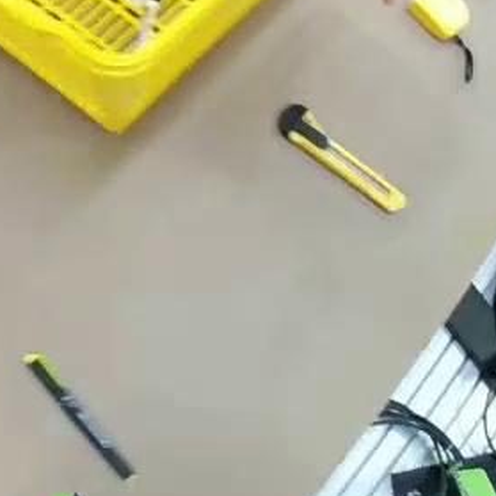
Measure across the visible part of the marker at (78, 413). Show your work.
Real span ≈ 13.0 cm
Edges: (28, 354), (129, 475)
Span in pixels = √((129 − 28)² + (475 − 354)²) = 158 px
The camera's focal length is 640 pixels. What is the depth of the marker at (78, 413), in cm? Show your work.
Depth = focal length × real span / span in pixels = 640 × 13.0 / 158 = 52.7 cm
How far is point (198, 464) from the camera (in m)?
0.528
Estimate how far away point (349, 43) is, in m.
0.628
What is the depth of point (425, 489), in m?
0.683
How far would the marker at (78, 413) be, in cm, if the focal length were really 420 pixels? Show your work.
Depth = focal length × real span / span in pixels = 420 × 13.0 / 158 = 34.6 cm
